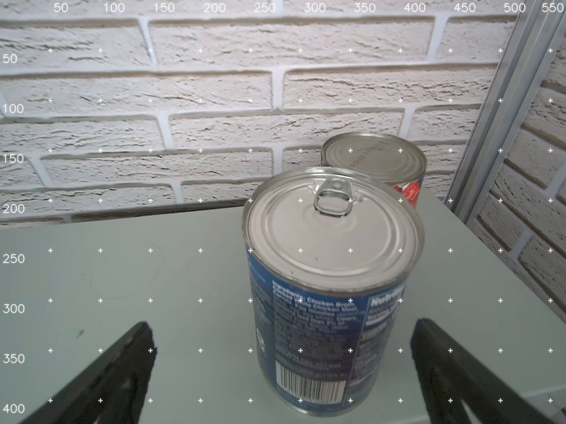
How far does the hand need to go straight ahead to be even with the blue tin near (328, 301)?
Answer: The gripper's remaining advance to be level with the blue tin near (328, 301) is 0.3 in.
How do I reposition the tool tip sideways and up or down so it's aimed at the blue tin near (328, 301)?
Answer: Before approaching the blue tin near (328, 301), the arm must first move 0.7 in right and 0.2 in up.
